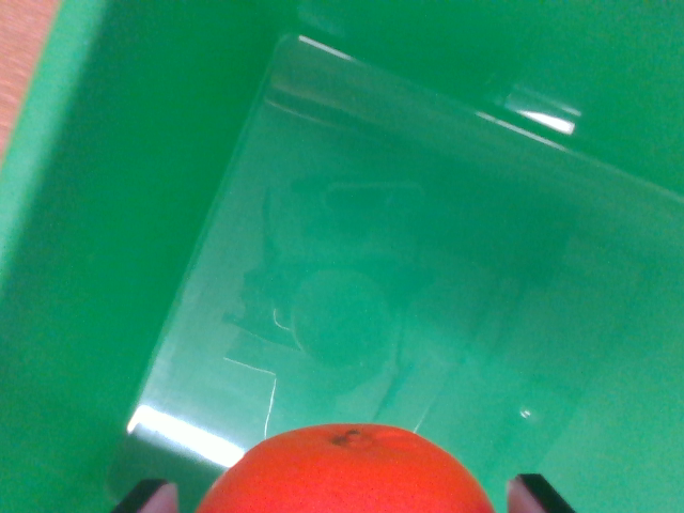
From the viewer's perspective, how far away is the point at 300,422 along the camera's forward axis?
1.020 ft

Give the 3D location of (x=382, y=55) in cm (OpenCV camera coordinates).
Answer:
(1.5, -9.1, 28.4)

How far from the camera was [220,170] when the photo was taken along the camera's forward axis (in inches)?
11.55

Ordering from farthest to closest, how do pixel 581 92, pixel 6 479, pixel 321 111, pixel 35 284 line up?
1. pixel 321 111
2. pixel 581 92
3. pixel 6 479
4. pixel 35 284

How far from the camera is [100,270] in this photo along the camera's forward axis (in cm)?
22.1

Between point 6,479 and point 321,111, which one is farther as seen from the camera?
point 321,111

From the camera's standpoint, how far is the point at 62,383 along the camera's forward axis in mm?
229

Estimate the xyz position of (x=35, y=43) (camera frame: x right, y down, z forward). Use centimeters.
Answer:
(-13.7, -9.7, 29.1)

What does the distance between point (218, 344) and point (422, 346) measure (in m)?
0.096

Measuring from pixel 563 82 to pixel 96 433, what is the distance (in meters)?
0.237

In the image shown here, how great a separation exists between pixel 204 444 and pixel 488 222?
170 millimetres

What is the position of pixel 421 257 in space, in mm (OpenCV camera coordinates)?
(35, -3, 304)

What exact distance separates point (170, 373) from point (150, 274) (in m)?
0.065

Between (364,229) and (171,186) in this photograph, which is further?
(364,229)

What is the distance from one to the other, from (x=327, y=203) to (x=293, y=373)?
8.2cm

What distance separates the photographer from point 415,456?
137mm

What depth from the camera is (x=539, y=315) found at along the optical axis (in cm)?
30.7

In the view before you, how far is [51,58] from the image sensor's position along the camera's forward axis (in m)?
0.164

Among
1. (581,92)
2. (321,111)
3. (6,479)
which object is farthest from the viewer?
(321,111)

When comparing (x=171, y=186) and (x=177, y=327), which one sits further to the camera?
(x=177, y=327)

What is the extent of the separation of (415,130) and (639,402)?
6.54 inches

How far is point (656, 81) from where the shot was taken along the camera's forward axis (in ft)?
0.713

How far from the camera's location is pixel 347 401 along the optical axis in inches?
12.22
